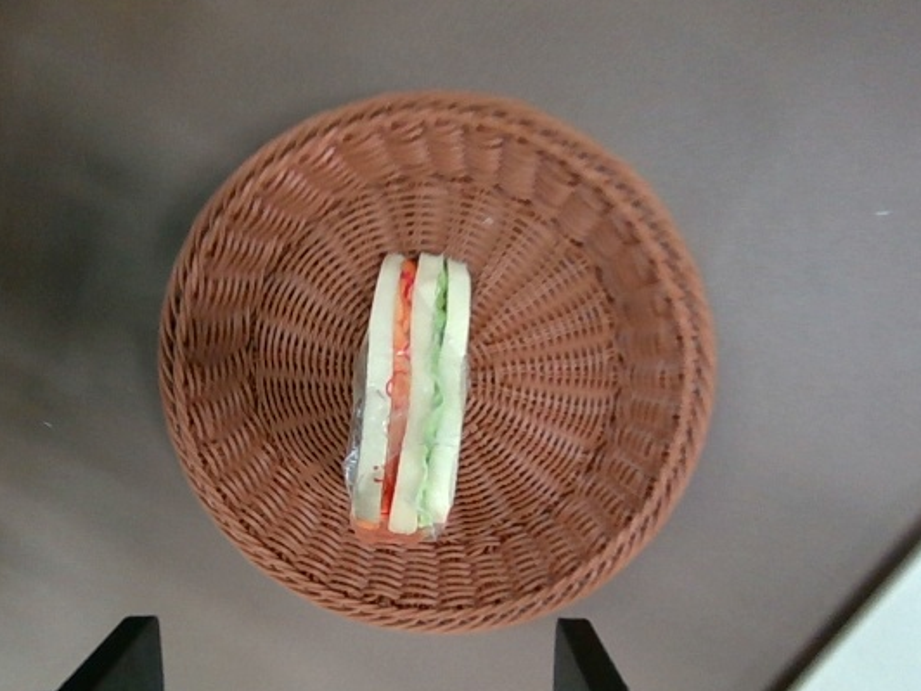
Prompt: Determine whether the basket is wider than 0.2 m. Format: JSON
Response: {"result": true}

Prompt: How much distance separates the camera from the basket, in metres? Format: JSON
Response: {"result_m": 0.367}

